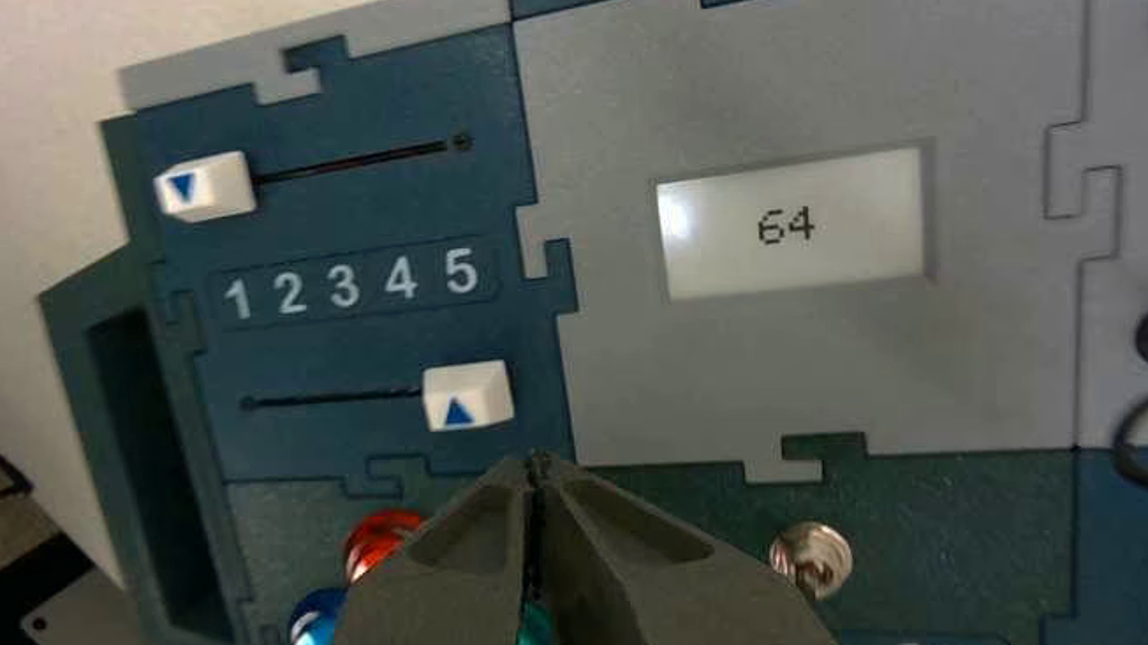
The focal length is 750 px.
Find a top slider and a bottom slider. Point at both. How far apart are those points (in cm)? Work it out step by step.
Top slider: pixel (205, 189), depth ≈ 16.6 cm
Bottom slider: pixel (465, 393), depth ≈ 16.3 cm
Difference across the image ≈ 7.4 cm
Depth difference = 16.6 − 16.3 = 0.3 cm
Straight-line distance = √(difference across the image² + depth difference²) = √(7.4² + 0.3²) = 7.4 cm
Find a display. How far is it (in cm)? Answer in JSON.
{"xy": [793, 224], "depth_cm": 15.0}
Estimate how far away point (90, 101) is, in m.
0.288
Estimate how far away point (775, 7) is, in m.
0.140
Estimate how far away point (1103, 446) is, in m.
0.144
